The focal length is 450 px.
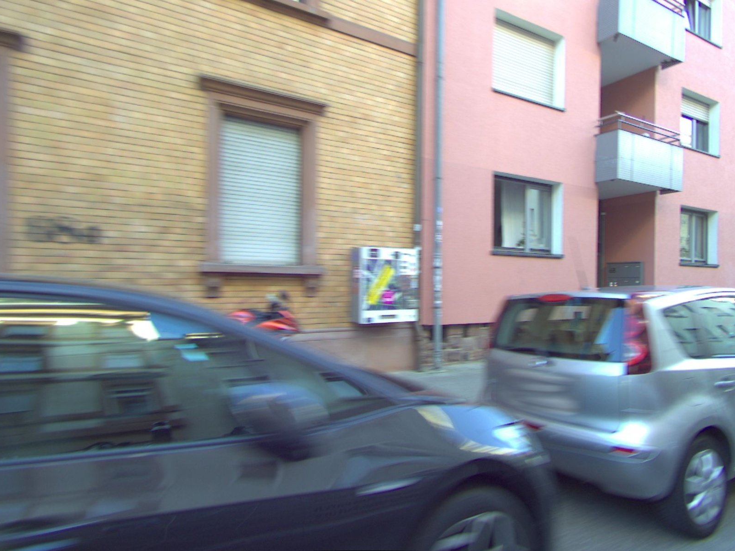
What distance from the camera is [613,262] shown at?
10.9 meters

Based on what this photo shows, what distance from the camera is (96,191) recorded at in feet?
15.9

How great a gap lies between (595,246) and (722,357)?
29.7 feet

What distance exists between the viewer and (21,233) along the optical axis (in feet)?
14.8

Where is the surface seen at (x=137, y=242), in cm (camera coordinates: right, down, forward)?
(-258, -36, 505)

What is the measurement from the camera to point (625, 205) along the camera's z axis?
10.9m

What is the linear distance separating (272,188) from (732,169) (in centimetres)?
1289

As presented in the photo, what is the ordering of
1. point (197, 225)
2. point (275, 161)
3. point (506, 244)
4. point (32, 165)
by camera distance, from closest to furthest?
point (32, 165), point (197, 225), point (275, 161), point (506, 244)

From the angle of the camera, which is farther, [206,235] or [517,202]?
[517,202]

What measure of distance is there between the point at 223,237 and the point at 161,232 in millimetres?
774

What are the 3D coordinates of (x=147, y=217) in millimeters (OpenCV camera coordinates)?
(-2484, -625, 5096)

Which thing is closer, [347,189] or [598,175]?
[347,189]

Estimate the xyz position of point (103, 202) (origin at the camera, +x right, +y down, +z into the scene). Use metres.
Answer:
(-2.88, -0.76, 4.91)

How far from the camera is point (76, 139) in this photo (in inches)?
187

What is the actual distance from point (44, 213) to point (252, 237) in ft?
7.32

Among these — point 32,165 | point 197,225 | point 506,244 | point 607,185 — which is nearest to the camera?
point 32,165

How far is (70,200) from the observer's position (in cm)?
475

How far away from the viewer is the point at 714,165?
11.9 m

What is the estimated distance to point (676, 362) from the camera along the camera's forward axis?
109 inches

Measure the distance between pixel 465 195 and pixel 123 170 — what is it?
196 inches

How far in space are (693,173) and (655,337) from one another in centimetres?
1090

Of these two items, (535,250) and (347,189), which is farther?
(535,250)

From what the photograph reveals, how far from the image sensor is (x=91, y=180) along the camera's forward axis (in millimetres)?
4843
